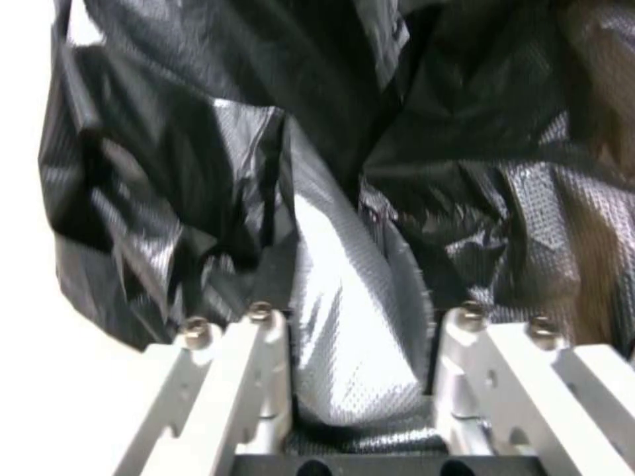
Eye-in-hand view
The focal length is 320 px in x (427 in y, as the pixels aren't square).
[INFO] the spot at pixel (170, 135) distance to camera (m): 0.12
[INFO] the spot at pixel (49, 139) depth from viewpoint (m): 0.11
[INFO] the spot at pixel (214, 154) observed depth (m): 0.13
